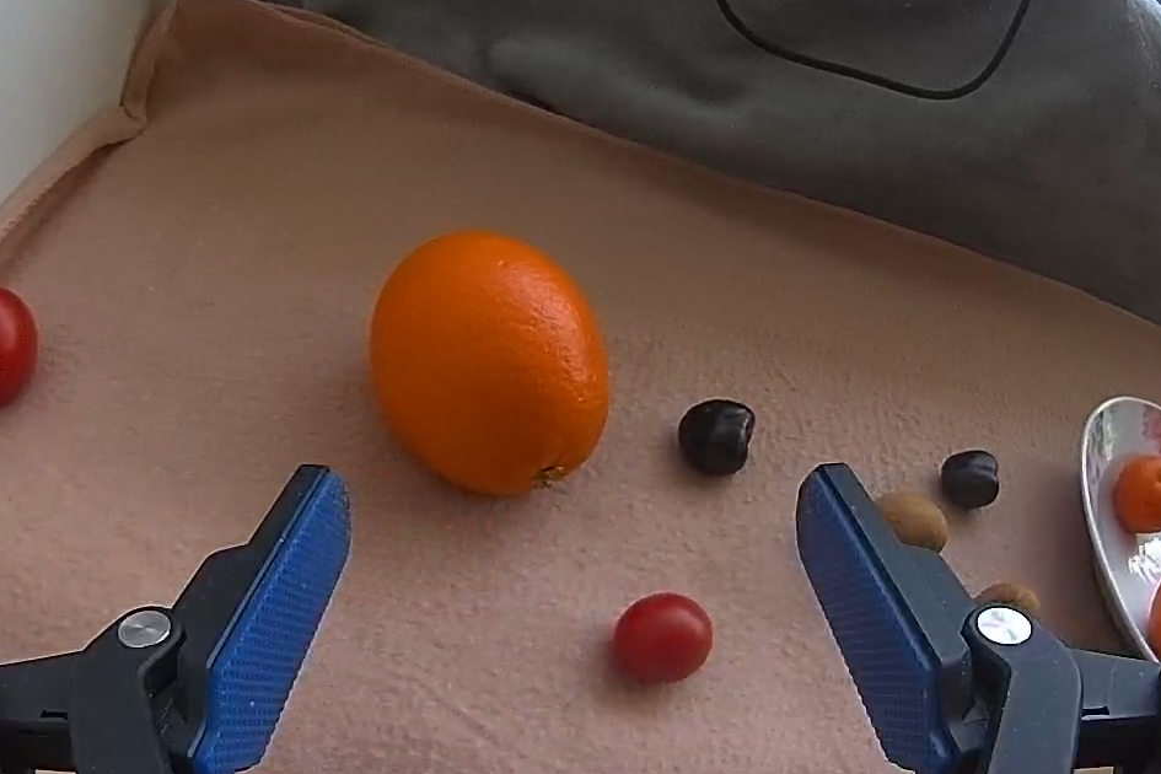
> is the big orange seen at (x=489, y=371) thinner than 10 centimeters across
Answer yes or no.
Yes.
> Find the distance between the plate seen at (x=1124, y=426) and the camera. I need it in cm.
Approx. 29 centimeters.
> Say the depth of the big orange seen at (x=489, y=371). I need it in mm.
Approx. 181 millimeters.
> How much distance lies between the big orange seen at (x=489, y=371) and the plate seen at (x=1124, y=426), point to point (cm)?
Approx. 31 centimeters.
